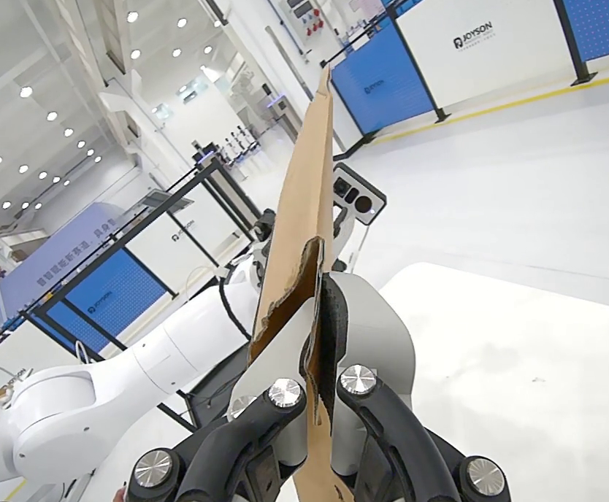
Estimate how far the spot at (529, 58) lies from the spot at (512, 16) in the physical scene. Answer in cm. approx 29.8 cm
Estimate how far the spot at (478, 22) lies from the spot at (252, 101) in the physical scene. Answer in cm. approx 355.7 cm
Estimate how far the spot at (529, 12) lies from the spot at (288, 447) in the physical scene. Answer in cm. approx 305.9 cm
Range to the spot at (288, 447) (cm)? It's 8.1 cm away.
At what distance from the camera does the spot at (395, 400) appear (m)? Its depth is about 0.078 m.
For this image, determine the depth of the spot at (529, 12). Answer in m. Roughly 2.250 m.
